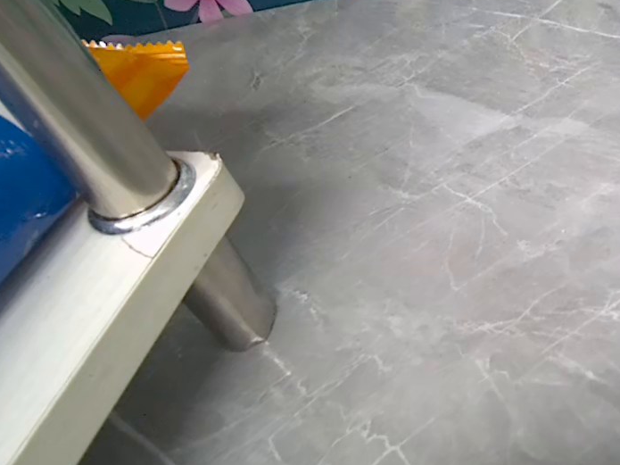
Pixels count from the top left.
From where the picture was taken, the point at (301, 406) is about 23 cm away.
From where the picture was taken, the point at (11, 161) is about 21 cm away.
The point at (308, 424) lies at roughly 22 cm from the camera.
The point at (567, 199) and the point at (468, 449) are 11 cm apart.
